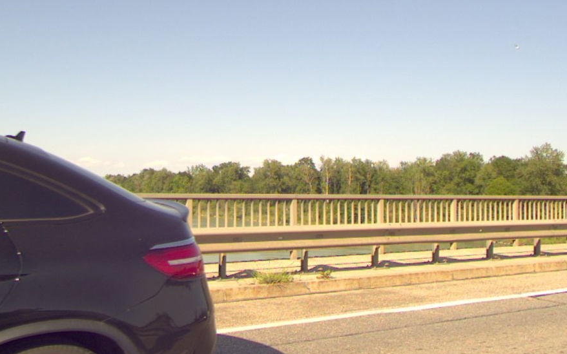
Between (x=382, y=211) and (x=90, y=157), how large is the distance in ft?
29.1

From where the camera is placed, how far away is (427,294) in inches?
322

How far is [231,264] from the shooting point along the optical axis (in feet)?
10.9

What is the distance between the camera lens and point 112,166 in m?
3.14

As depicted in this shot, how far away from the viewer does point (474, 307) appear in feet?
25.0

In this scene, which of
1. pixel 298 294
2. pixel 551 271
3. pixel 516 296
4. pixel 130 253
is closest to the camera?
pixel 130 253

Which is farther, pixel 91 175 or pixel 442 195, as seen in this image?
pixel 442 195

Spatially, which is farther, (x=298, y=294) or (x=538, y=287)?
(x=538, y=287)

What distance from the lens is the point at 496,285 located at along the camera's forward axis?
905 cm

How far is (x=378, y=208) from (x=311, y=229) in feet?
9.94

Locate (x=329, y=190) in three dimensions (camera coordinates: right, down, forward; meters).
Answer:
(0.72, 0.21, 10.57)

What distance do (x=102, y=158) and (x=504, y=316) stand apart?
5.46 metres

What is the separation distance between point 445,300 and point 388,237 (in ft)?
5.23

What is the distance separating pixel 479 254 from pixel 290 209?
344 cm

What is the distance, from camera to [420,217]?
12.0 m

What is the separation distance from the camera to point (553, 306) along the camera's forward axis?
7.78 metres

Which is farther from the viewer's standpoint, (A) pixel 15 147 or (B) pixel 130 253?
(B) pixel 130 253

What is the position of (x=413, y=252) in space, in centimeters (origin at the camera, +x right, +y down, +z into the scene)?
(216, 122, 1113)

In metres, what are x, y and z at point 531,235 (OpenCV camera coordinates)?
(4.41, 1.03, 12.19)

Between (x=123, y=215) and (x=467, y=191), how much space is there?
10.7 meters

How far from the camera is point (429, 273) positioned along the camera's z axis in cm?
951

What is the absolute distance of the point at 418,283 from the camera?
8.90m

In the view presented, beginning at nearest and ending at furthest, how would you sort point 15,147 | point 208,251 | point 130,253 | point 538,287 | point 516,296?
1. point 15,147
2. point 130,253
3. point 208,251
4. point 516,296
5. point 538,287
